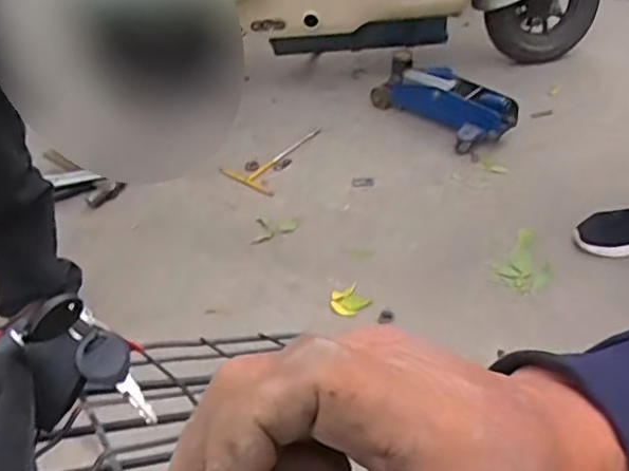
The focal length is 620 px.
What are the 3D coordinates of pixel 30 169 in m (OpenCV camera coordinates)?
(-0.432, -0.101, 0.965)

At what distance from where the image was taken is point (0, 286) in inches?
42.52

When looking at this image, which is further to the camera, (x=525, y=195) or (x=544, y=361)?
(x=525, y=195)

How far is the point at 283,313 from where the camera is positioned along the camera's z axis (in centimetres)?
116.0

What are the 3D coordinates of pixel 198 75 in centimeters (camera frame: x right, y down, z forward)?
(-29.2, -40.3, 157.5)

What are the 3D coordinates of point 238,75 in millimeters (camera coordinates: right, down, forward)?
(-195, -412, 1605)

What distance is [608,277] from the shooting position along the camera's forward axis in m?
1.186

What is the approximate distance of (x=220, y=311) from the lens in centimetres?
119.6

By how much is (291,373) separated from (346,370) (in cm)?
1.3

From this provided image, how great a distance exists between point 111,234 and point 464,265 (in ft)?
2.487

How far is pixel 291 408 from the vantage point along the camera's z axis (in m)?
0.136

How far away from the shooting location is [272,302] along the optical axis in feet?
3.862

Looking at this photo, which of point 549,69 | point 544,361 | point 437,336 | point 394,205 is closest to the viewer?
point 544,361

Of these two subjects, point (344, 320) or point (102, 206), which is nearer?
point (344, 320)

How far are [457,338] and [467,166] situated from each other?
496 mm

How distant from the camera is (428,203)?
1408mm

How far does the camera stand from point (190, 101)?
5.252 ft

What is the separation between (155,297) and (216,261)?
0.157 metres

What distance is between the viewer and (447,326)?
1.151 metres

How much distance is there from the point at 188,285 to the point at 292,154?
453 millimetres

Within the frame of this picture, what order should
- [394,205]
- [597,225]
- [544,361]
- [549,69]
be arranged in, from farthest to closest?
1. [549,69]
2. [394,205]
3. [597,225]
4. [544,361]

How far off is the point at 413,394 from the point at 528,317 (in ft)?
3.617

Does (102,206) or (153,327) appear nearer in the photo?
(153,327)
